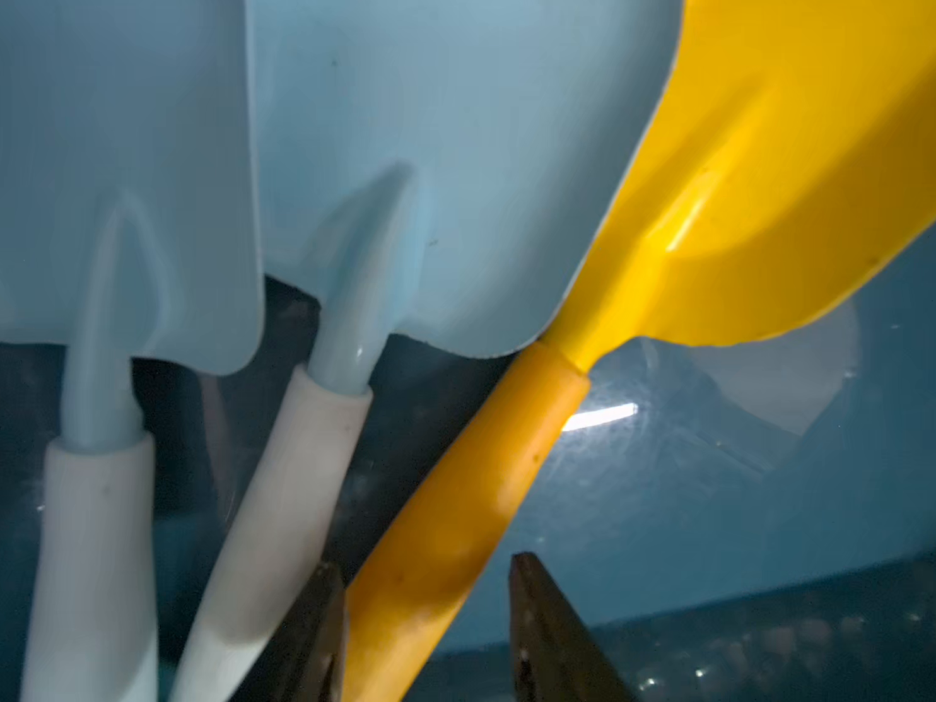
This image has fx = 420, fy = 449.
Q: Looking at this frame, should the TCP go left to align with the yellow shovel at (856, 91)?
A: no
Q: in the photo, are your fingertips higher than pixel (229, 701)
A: Yes.
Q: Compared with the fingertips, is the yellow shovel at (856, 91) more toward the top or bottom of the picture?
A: The yellow shovel at (856, 91) is nearer the top of the picture than the fingertips.
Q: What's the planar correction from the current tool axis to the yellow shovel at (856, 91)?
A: Shift 8.6 centimetres right and 9.0 centimetres up.
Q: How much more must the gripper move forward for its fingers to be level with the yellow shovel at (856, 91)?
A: Around 3.4 centimetres to go.
